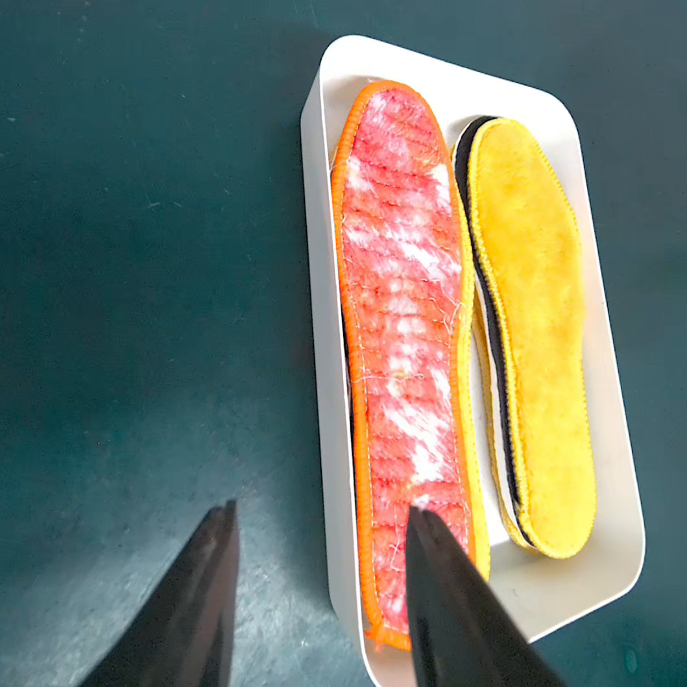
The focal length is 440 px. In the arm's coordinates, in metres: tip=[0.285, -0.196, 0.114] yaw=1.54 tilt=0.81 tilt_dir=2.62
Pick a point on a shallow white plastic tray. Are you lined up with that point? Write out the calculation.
Shallow white plastic tray: pixel (546, 590)
Spot straight below the gripper: (219, 468)
Error right in the picture ≈ 0.168 m
Error up in the picture ≈ -0.065 m
Picture right, in the arm's axes = (cos(yaw), sin(yaw)) = (cos(1.54), sin(1.54)) = (0.031, 1.000)
Picture up, in the arm's axes = (-sin(yaw), cos(yaw)) = (-1.000, 0.031)
Move = error right · picture right + error up · picture up = 0.168 · (0.031, 1.000) + (-0.065) · (-1.000, 0.031) = (0.070, 0.166) m
Target = tip + move = (0.285, -0.196) + (0.070, 0.166) = (0.355, -0.030) m
Distance to move = √(0.070² + 0.166²) = 0.180 m
Lined up (within 0.02 m)? 0.180 ≥ 0.02, so no
